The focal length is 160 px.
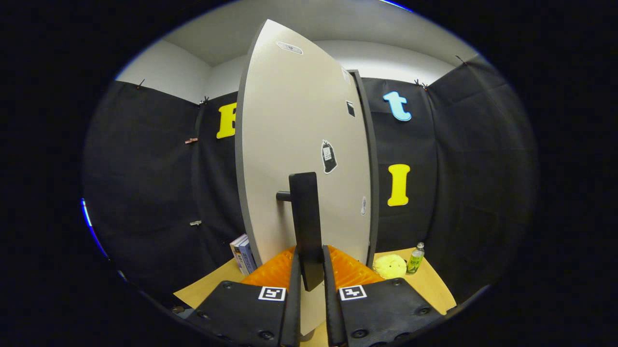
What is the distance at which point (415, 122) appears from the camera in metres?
0.910

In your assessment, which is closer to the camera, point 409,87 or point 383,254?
point 383,254

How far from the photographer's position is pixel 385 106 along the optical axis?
0.916 metres

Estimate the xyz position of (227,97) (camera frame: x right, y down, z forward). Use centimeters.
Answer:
(-62.2, -68.5, 86.6)

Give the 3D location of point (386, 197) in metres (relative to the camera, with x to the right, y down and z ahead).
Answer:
(0.485, 0.138, 0.969)

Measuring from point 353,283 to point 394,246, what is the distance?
3.876 feet

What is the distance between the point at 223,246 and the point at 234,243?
531 mm

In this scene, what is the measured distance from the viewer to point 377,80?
3.024 feet

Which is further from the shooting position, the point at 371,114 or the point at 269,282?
the point at 371,114

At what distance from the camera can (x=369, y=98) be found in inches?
36.48

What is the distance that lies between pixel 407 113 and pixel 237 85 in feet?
4.224

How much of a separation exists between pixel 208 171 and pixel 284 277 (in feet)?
3.544

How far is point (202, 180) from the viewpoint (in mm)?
905

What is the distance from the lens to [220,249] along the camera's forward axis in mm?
902

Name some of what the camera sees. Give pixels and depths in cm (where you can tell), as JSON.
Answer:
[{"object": "small green bottle", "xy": [415, 259], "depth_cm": 40.7}, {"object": "shoe cabinet door", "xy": [299, 135]}, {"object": "light wooden table", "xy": [434, 289]}]

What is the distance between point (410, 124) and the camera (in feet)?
3.000

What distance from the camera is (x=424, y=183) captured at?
3.051 feet

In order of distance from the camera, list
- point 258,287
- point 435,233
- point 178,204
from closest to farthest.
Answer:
point 258,287, point 178,204, point 435,233
